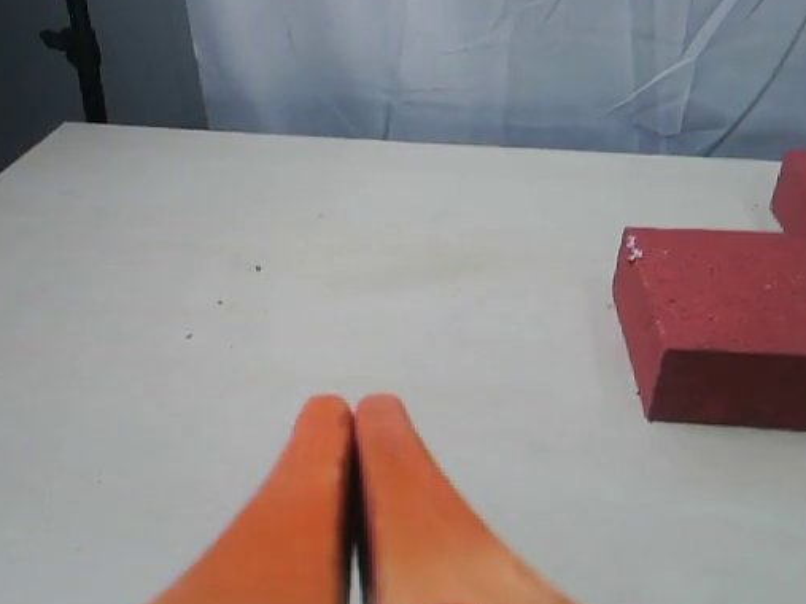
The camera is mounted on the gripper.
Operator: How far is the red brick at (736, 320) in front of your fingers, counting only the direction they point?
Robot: 257 millimetres
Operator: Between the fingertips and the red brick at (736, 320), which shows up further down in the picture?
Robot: the fingertips
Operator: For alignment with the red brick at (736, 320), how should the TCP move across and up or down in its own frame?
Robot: 195 millimetres to the right; 101 millimetres down
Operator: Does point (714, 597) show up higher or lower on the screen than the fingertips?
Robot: lower
